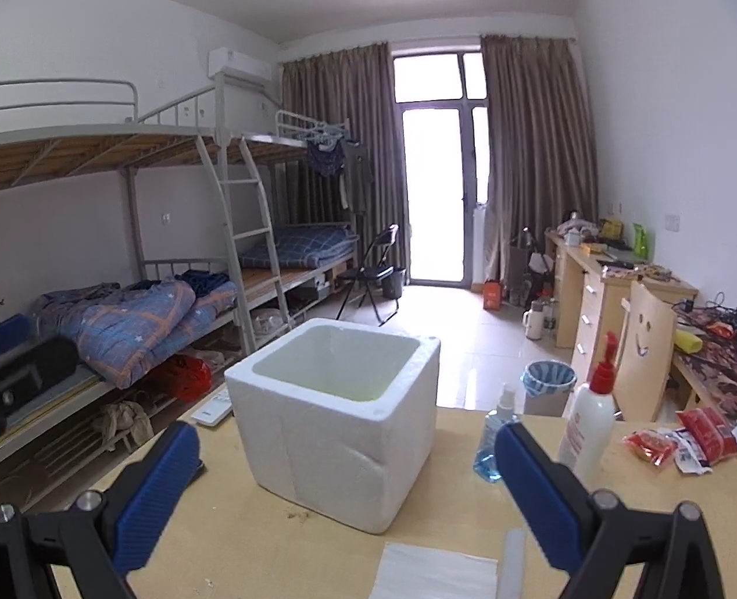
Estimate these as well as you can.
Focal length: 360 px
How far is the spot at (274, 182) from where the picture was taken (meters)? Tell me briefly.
Estimated at 3.84 metres.
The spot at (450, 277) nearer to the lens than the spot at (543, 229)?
No
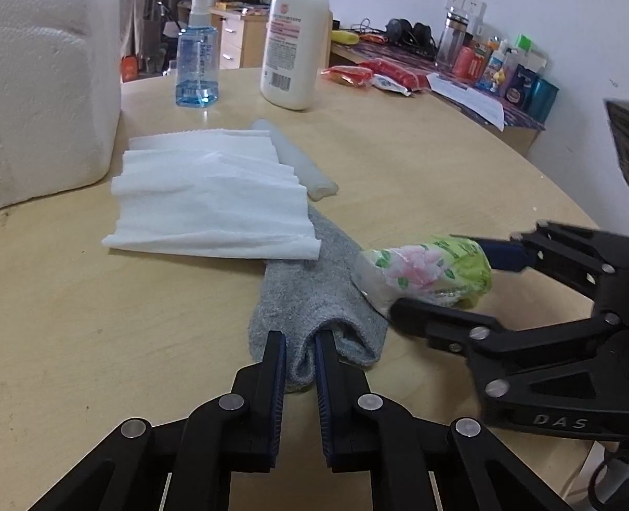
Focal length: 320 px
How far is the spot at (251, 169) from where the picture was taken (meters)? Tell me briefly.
Estimated at 0.18 metres.
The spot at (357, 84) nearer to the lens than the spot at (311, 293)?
No
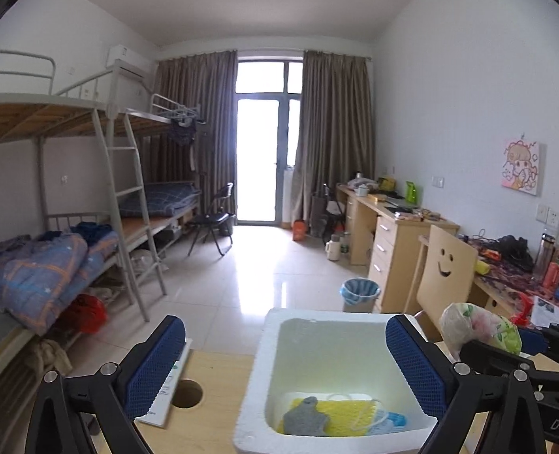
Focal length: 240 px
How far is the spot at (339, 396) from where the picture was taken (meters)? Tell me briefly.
Estimated at 0.26 metres.
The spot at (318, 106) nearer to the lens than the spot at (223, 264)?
No
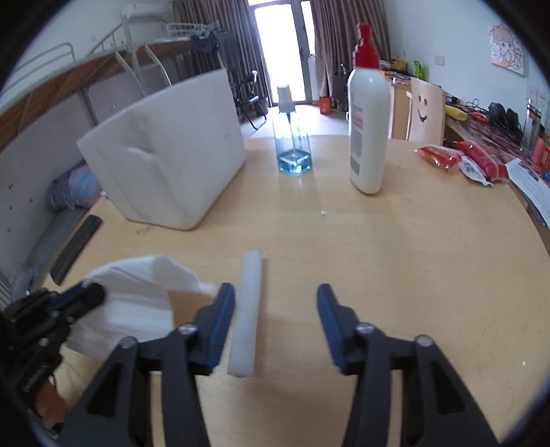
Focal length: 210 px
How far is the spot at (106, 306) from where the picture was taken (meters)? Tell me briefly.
Estimated at 0.12 metres.
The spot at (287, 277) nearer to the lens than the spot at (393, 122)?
Yes
